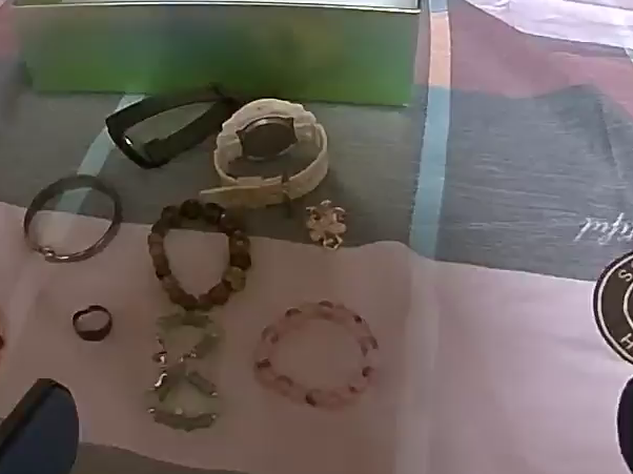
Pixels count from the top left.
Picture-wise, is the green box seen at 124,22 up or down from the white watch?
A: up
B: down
A
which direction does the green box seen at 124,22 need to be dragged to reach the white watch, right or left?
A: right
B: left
A
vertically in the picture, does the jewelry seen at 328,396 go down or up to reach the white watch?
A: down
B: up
B
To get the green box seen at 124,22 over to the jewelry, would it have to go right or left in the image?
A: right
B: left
A
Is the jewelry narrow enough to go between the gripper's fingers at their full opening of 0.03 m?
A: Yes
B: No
B
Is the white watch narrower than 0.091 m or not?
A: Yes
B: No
A
